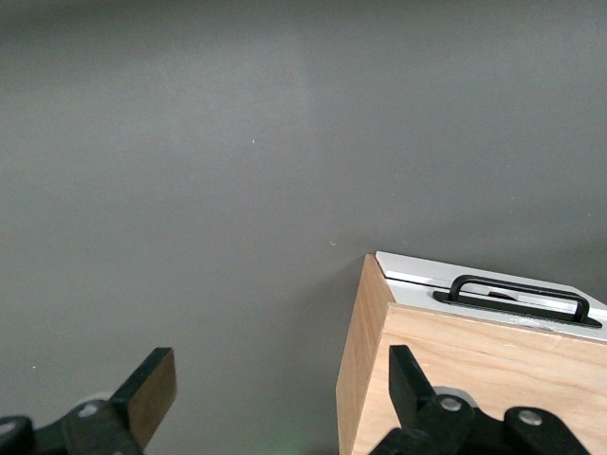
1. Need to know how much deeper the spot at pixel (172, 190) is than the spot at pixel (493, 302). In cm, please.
14.4 cm, approximately.
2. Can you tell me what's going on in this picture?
Two black gripper fingers reach into view over a plain grey surface, with a light wooden box-like object with a white top and a black handle on the right.
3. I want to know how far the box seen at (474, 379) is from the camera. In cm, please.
Estimated at 40.9 cm.
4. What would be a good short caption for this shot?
Robot gripper beside a wooden box
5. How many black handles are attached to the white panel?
There is one black handle.
